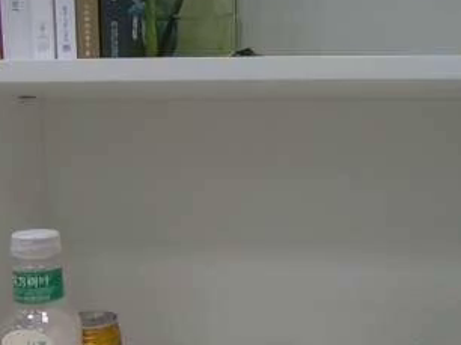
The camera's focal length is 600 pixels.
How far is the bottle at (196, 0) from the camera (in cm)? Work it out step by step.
Real size: about 8.7 cm
Endpoints: (146, 0), (237, 0)
Size in pixels = 237 - 146 = 91 px
Distance from the camera = focal length * real size / size in pixels = 600 * 8.7 / 91 = 57.4 cm
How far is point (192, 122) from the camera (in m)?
0.708
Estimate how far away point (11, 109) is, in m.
0.642
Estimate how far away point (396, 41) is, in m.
0.672
